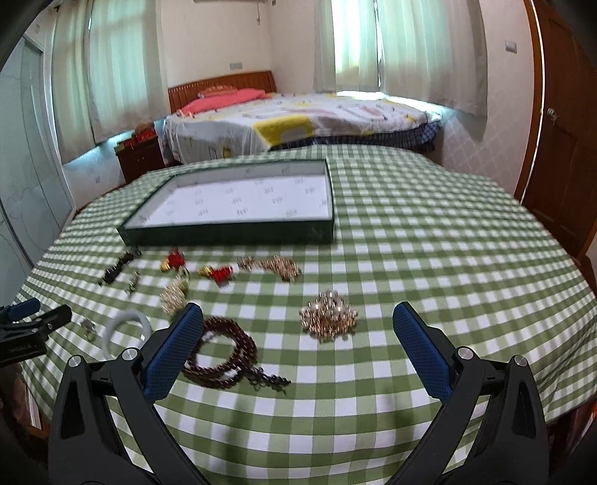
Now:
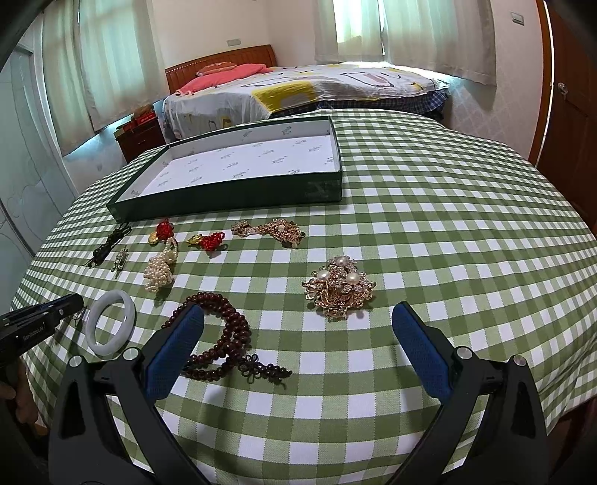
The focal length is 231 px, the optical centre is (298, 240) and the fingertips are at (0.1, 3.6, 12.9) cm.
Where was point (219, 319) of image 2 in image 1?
[230, 339]
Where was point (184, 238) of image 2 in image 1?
[195, 268]
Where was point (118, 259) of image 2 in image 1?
[132, 282]
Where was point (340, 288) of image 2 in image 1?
[329, 317]
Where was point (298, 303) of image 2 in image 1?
[295, 328]
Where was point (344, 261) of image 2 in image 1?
[333, 295]
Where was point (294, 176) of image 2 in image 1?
[292, 218]
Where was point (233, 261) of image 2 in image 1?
[240, 291]
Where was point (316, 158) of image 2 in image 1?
[312, 200]
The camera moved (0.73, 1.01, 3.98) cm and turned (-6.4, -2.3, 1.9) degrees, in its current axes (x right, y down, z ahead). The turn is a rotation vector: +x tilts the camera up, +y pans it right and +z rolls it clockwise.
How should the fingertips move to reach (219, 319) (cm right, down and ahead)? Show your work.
In image 1: (230, 339)
Lens distortion: significant, but it mostly cancels in the depth
Without the rotation = (230, 339) rotated by (6.4, 2.3, -1.9) degrees = (245, 311)
Shift in x = 245 - 219 = 26 px
Pixels from centre = 245 - 298 = -53 px
Depth = (focal length * move right - pixels from centre * move ahead) / shift = (231 * 0.73 - (-53) * 3.98) / 26 = (168.63 - (-210.94)) / 26 = 379.57 / 26 = 14.6 cm
Right of the camera: about -5.5 cm
Down from the camera: about 5.5 cm
From the fingertips = (right, down, depth) - fingertips = (-5.5, 5.5, 14.6) - (0.1, 3.6, 12.9) = (-5.6, 1.9, 1.7) cm
Between the fingers? no
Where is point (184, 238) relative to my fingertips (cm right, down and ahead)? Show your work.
In image 1: (195, 268)
Lens distortion: too large to triangulate
Depth by eye: about 22.3 cm
Right of the camera: about -12.1 cm
Down from the camera: about -0.2 cm
From the fingertips = (right, down, depth) - fingertips = (-12.1, -0.2, 22.3) - (0.1, 3.6, 12.9) = (-12.2, -3.8, 9.4) cm
Between the fingers? no
